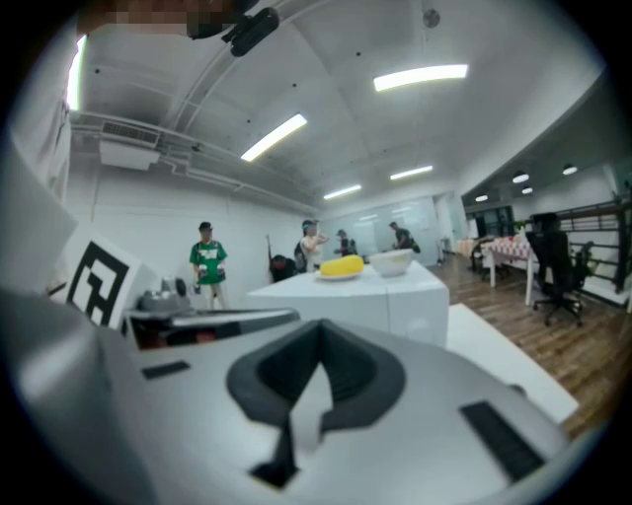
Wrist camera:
Query: quick q: the surface at 196,196 farther from cam than the microwave at 365,296?
Result: yep
Query: Which one is closer to the lens, the surface at 350,220 or the surface at 235,303, in this image?
Result: the surface at 235,303
Query: Hey, which is nearer the camera, the surface at 206,166 or the surface at 269,266?
Result: the surface at 206,166
Query: How far from the camera would you say the surface at 284,268 is? Roughly is fine.
Result: 2.6 m
Query: What's the range from the camera to the surface at 414,211? Roughly is fine.
Result: 4.3 m
Query: Judging from the image, how far is the microwave at 365,296 from the surface at 284,268? Roughly is fine.
Result: 2.5 m
Query: The surface at 269,266 and the surface at 235,303: distance? Roughly is fine.
Result: 1.2 m
Query: Give me the direct distance from the surface at 196,196 to the surface at 414,211. Roughly is fine.
Result: 5.9 m
